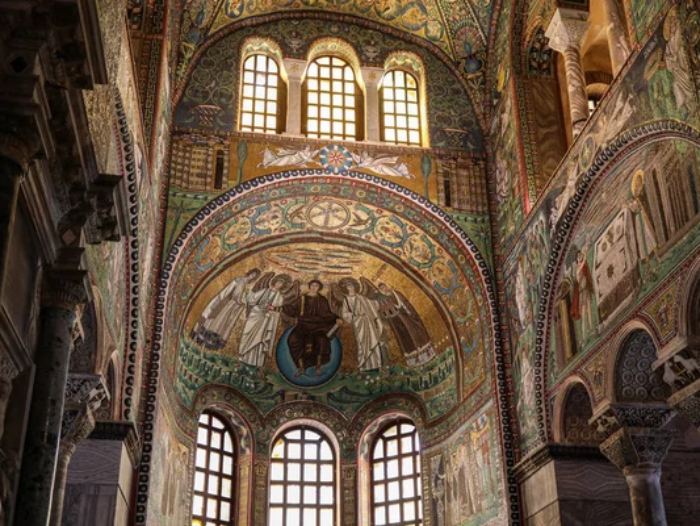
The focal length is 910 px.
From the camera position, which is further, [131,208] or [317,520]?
[317,520]

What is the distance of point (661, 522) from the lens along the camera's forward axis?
10661 millimetres

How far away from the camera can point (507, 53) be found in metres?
15.2

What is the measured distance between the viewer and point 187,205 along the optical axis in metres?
14.4

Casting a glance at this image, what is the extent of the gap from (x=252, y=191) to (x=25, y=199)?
904cm

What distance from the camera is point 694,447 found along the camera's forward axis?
44.7 ft

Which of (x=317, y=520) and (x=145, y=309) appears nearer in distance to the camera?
(x=145, y=309)

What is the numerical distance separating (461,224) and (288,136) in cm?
328

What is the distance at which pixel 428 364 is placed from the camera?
17108mm

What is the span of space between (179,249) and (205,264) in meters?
1.22

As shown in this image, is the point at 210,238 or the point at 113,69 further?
the point at 210,238

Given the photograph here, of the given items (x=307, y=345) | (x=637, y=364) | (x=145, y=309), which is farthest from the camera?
(x=307, y=345)

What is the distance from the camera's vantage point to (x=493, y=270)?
48.7ft

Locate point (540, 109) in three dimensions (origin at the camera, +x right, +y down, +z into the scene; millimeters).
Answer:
(3021, -2428, 14510)

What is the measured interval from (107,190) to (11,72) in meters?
1.58

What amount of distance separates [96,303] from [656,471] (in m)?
6.79

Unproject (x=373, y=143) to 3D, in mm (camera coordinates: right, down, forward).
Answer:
(403, -2028, 15549)

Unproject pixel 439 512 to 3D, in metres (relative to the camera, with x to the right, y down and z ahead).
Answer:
(1.59, 4.44, 16.28)

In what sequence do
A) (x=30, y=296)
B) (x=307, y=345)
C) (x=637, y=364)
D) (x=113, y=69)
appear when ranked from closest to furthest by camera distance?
(x=30, y=296) → (x=113, y=69) → (x=637, y=364) → (x=307, y=345)

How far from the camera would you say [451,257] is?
602 inches

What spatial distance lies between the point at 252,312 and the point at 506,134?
5968 mm

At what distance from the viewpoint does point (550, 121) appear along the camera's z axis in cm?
1449

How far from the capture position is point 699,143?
895 centimetres
